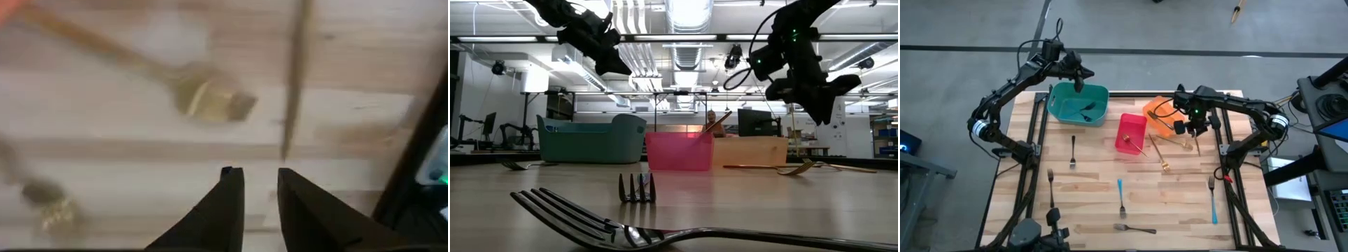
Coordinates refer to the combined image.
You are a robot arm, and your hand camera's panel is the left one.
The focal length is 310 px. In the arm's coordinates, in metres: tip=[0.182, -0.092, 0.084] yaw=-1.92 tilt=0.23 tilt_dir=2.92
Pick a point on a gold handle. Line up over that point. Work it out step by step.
Gold handle: at (297, 57)
Going straight down, the gripper lands at: (251, 75)
Error right in the image ≈ 0.027 m
Error up in the image ≈ 0.011 m
Image right, in the arm's axes = (cos(yaw), sin(yaw)) = (cos(-1.92), sin(-1.92)) = (-0.342, -0.940)
Image up, in the arm's axes = (-sin(yaw), cos(yaw)) = (0.940, -0.342)
Move = error right * image right + error up * image up = 0.027 * (-0.342, -0.940) + 0.011 * (0.940, -0.342) = (0.001, -0.029) m
New position = tip + move = (0.182, -0.092) + (0.001, -0.029) = (0.183, -0.121) m
Length of the move = sqrt(0.001^2 + (-0.029)^2) = 0.029 m
Lined up before moving (within 0.02 m)? 0.029 >= 0.02, so no
